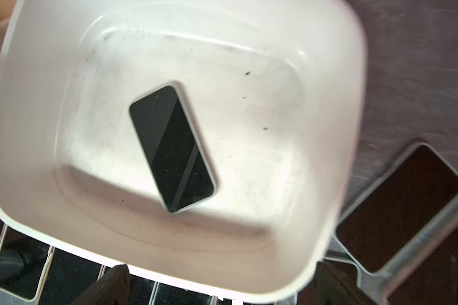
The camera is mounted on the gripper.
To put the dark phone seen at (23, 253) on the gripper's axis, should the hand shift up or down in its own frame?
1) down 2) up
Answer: 1
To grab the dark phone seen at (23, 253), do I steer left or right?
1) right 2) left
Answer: 2
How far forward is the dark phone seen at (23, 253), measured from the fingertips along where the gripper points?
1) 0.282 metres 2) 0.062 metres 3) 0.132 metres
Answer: 3
